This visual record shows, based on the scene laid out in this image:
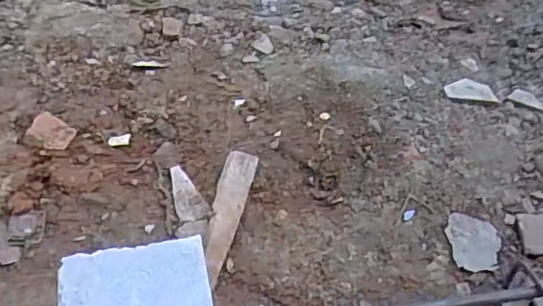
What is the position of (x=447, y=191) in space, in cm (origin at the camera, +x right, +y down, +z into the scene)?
(21.5, 4.7, 68.3)

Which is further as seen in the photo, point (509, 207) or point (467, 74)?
point (467, 74)

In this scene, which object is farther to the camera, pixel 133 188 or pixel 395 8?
pixel 395 8

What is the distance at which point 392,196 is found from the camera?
67.0cm

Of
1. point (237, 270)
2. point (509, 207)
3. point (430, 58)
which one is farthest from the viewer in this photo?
point (430, 58)

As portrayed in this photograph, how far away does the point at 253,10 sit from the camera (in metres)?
0.878

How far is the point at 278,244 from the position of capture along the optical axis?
0.627 m

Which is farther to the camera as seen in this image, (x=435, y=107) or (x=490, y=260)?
(x=435, y=107)

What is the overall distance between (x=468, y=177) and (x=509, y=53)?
0.847 feet

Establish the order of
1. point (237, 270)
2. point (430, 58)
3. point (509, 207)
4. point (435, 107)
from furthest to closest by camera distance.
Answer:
point (430, 58) > point (435, 107) > point (509, 207) > point (237, 270)

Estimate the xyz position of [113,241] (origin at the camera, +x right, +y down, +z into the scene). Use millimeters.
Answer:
(-174, 97, 613)

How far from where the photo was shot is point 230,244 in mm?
613

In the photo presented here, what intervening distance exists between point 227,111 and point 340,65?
0.181 m

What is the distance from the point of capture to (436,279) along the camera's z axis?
62.1 centimetres

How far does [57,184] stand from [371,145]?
38.2 centimetres

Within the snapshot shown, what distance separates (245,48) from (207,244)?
328mm

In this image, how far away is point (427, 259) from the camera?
2.078 feet

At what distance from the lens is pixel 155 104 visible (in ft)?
2.389

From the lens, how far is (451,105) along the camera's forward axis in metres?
0.760

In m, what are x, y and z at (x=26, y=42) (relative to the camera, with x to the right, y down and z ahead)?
(-0.346, -0.156, 0.787)

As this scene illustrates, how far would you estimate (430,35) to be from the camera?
2.838 feet

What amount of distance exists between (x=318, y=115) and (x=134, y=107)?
0.239 m

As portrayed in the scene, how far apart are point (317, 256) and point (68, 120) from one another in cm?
34.9
